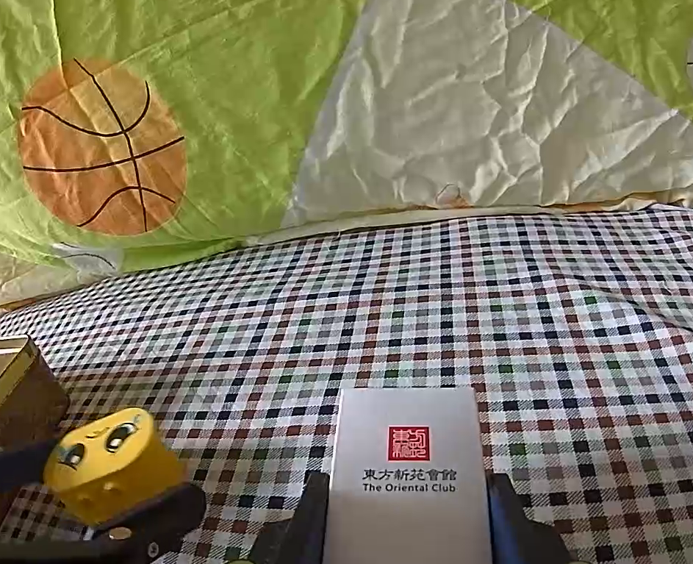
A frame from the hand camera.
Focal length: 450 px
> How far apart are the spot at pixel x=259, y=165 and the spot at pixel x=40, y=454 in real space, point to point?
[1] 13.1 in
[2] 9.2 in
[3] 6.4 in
[2]
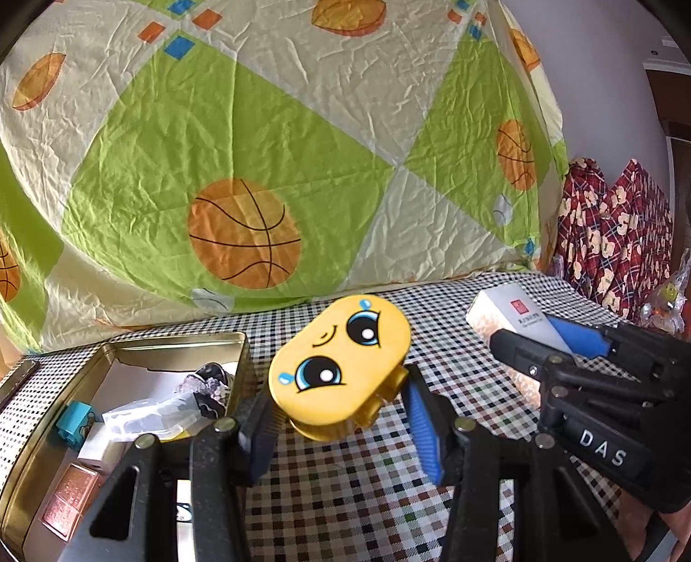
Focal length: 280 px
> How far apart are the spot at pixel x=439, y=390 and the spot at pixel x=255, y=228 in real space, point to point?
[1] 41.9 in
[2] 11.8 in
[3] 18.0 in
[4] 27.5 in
[2]
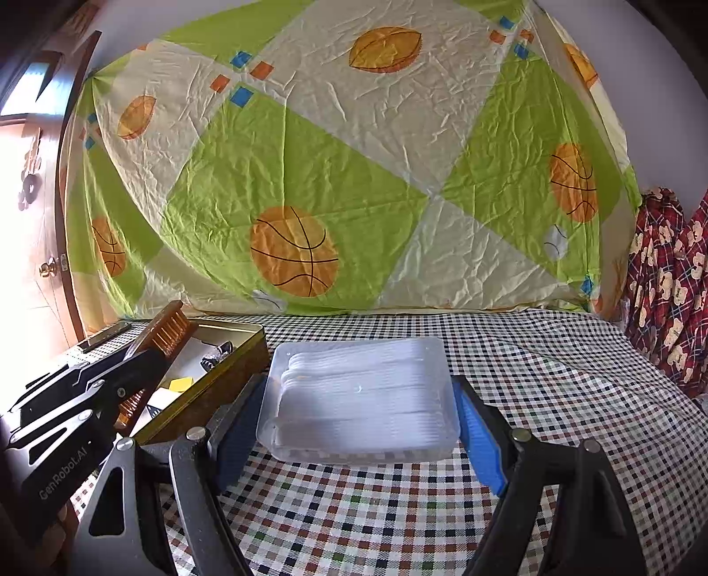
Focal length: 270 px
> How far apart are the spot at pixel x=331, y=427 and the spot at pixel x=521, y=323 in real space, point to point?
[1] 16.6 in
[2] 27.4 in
[1]
